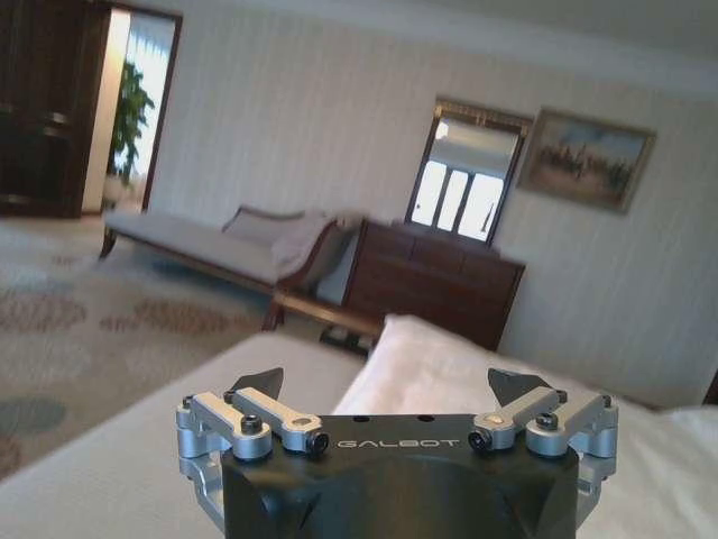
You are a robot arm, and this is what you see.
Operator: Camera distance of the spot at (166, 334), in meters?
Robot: 2.47
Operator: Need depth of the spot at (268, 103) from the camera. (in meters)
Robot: 3.71
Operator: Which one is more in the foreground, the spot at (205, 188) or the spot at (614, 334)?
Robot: spot at (614, 334)
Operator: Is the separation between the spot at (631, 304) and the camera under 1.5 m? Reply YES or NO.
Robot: NO
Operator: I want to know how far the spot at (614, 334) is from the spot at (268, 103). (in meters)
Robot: 3.30
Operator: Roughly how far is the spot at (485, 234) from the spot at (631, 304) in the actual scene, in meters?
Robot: 1.19
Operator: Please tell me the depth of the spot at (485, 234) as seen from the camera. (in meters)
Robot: 3.43
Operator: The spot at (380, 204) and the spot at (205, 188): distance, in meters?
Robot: 1.58
